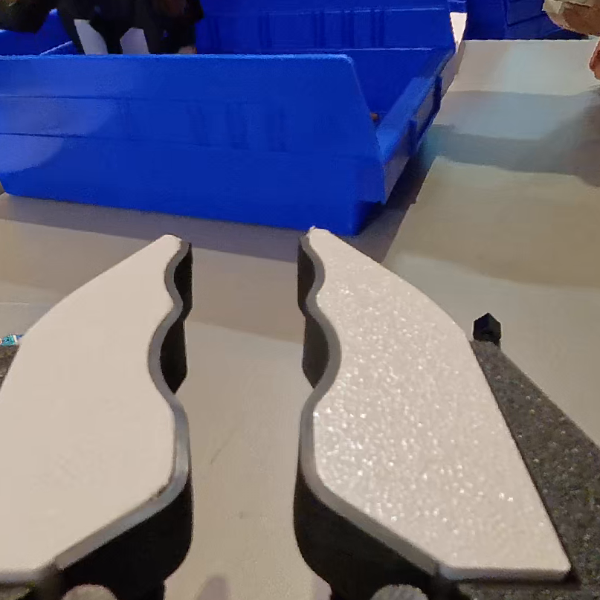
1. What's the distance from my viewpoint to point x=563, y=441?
8.1cm
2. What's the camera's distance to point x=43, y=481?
7.0cm
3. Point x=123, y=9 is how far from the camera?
39.5cm
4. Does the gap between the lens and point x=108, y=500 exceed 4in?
No
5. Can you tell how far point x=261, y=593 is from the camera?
18.2cm
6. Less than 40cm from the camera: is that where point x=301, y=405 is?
Yes
